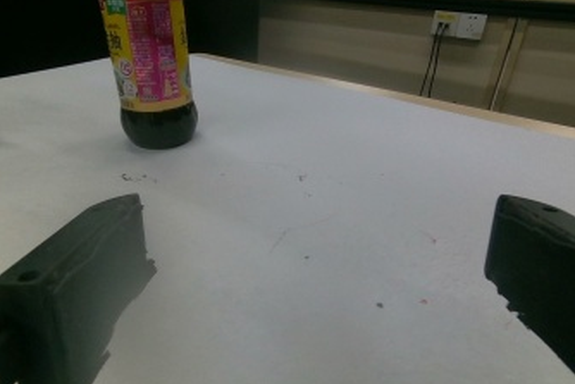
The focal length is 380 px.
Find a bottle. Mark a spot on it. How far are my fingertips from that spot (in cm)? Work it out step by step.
Where the fingertips would meet: pixel (309, 205), depth: about 11.2 cm
Bottle: pixel (148, 59), depth: about 28.4 cm
Ahead = object depth - fingertip depth = 28.4 - 11.2 = 17.2 cm
Right of the fingertips: about -10.8 cm
Down from the fingertips: about -10.1 cm
Straight-line distance = sqrt(ahead^2 + right^2 + down^2) = sqrt(17.2^2 + (-10.8)^2 + (-10.1)^2) = 22.7 cm
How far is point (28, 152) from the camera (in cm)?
31.3
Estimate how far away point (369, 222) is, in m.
0.237
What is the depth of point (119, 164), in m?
0.297
